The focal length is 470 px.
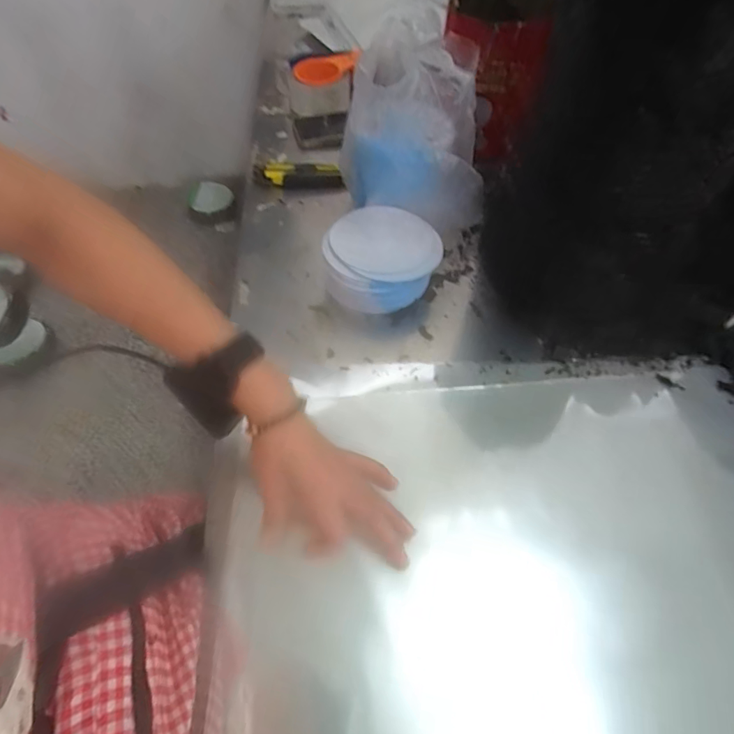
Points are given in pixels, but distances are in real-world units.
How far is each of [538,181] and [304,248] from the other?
294mm

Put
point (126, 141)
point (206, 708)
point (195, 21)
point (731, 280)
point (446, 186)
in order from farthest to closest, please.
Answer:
point (126, 141)
point (195, 21)
point (731, 280)
point (446, 186)
point (206, 708)

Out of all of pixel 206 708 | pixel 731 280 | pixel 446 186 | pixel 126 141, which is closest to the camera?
pixel 206 708

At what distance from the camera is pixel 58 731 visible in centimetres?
24.5

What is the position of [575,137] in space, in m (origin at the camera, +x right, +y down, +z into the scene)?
(0.203, -0.222, 0.457)

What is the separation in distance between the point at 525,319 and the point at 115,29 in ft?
4.887

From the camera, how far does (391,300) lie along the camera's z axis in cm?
53.7

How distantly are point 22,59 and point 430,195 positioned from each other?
1464 millimetres

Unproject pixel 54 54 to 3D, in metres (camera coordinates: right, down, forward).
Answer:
(-0.888, -0.886, 1.336)

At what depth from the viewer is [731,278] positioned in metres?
0.593

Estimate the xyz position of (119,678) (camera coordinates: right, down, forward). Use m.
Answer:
(-0.142, 0.178, 0.270)

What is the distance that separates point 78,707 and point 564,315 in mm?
534

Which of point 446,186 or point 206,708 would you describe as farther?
point 446,186

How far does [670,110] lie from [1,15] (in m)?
1.667

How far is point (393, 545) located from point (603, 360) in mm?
311

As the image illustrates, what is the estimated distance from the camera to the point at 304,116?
787 mm

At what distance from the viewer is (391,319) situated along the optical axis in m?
0.557

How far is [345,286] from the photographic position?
530 mm

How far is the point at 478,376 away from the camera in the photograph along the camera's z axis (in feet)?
1.622

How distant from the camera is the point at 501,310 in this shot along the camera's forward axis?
565mm

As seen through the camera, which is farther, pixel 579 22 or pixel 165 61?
pixel 165 61

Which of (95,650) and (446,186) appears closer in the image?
(95,650)

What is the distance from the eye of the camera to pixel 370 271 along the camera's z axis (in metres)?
0.523
